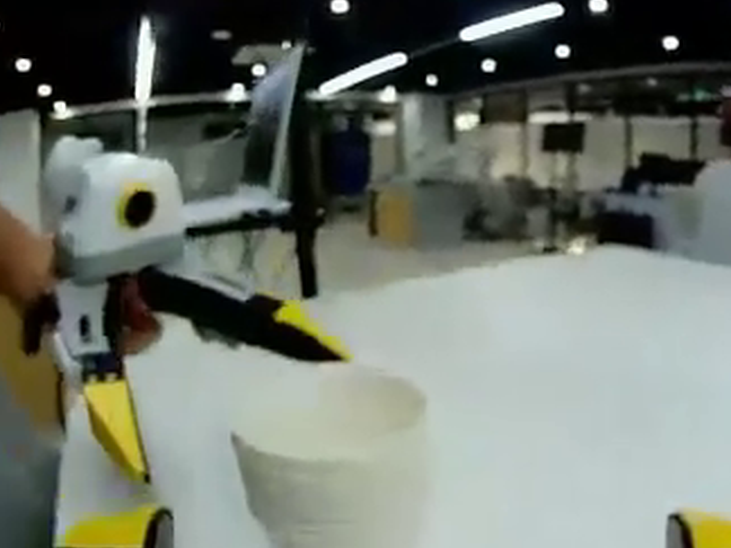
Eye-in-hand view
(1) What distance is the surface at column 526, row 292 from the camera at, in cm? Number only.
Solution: 72.8
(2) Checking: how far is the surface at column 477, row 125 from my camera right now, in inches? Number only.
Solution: 212.8
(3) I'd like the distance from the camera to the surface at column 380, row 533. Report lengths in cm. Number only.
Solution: 14.3
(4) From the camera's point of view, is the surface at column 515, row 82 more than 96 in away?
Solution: Yes
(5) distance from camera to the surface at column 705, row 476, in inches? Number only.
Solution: 9.5
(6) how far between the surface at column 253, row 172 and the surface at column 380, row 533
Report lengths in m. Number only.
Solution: 0.748
